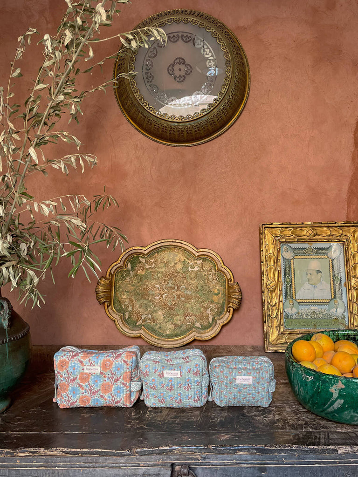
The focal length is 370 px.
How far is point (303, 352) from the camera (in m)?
1.081
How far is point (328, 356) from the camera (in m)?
1.092
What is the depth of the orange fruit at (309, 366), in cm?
103.1
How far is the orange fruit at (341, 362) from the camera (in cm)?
102.1
